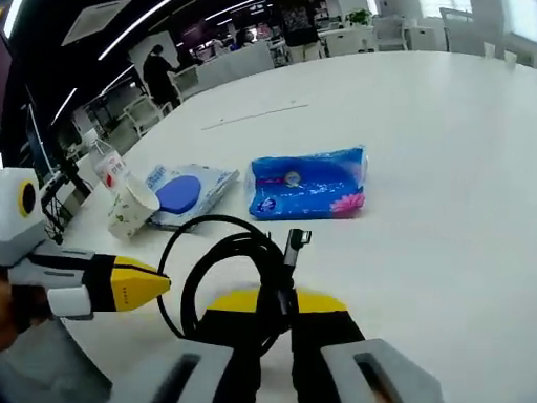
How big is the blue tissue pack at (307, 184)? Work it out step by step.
Physical size: about 13.9 cm
Edge pixels: (247, 188), (364, 182)
Apparent size = sqrt((364 - 247)^2 + (188 - 182)^2) = 117 px
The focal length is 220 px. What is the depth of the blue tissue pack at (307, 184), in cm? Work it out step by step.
Distance = focal length * physical size / apparent size = 220 * 13.9 / 117 = 26.1 cm
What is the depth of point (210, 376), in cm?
4.3
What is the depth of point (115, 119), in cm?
417.2
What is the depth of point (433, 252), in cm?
15.3
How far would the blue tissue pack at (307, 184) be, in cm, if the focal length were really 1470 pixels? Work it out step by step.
Distance = focal length * physical size / apparent size = 1470 * 13.9 / 117 = 174.6 cm
